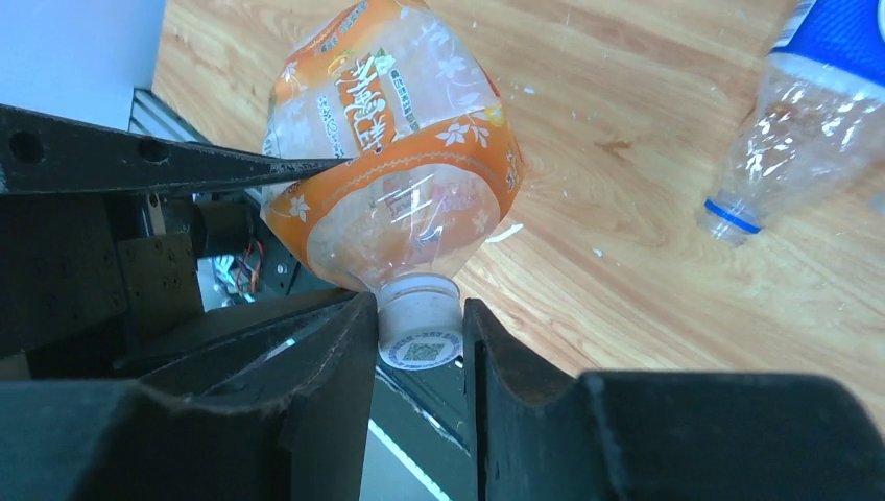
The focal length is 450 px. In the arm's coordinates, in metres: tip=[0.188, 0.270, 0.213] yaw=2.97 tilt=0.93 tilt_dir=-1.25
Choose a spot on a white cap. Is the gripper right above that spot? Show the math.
White cap: at (419, 300)
Where the gripper would land: (420, 302)
Gap right in the image: about 0.005 m
Gap up in the image: about 0.003 m
Image right, in the arm's axes = (cos(yaw), sin(yaw)) = (cos(2.97), sin(2.97)) = (-0.985, 0.171)
Image up, in the arm's axes = (-sin(yaw), cos(yaw)) = (-0.171, -0.985)
Move = gap right * image right + gap up * image up = 0.005 * (-0.985, 0.171) + 0.003 * (-0.171, -0.985) = (-0.005, -0.002) m
Goal = tip + move = (0.188, 0.270) + (-0.005, -0.002) = (0.183, 0.268) m
Distance to move = sqrt((-0.005)^2 + (-0.002)^2) = 0.005 m
Lined up (within 0.02 m)? 0.005 < 0.02, so yes
